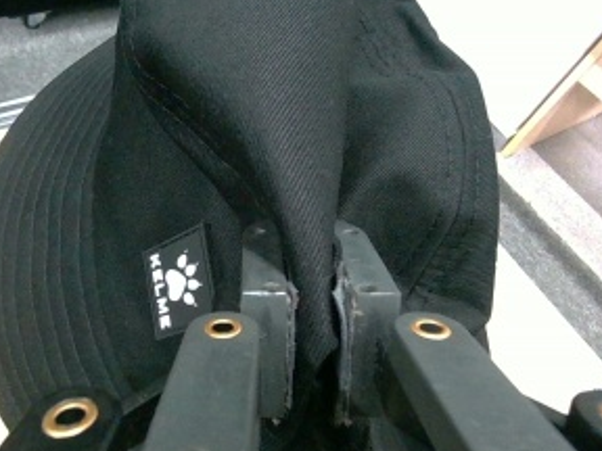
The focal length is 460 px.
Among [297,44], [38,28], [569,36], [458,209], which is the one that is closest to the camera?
[297,44]

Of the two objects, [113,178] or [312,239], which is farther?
[113,178]

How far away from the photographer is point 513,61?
1.398 metres

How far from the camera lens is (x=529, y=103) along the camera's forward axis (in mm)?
1414

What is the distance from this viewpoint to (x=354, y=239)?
111 mm

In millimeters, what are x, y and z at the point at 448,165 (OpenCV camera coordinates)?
(48, -20, 154)

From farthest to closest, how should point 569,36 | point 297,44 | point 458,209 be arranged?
point 569,36
point 458,209
point 297,44

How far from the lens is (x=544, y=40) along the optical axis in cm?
130.1

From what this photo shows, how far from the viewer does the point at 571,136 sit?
171.0 cm

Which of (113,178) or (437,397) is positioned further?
(113,178)

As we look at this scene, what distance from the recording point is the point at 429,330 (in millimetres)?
77

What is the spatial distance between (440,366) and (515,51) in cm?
153.8

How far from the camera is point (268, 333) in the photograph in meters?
0.084

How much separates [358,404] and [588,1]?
142.2cm

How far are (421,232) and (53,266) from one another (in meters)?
0.128

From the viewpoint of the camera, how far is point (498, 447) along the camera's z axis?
0.174 ft

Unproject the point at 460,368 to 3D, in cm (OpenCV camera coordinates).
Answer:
(2.3, 2.0, 6.7)

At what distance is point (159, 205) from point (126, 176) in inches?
0.91

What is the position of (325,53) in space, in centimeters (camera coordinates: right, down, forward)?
(0.6, -4.3, 11.4)

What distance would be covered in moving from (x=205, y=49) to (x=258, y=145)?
3.2cm

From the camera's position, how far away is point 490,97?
1514 millimetres

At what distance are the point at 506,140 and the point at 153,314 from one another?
1.598 m

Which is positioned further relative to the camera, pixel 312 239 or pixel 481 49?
pixel 481 49
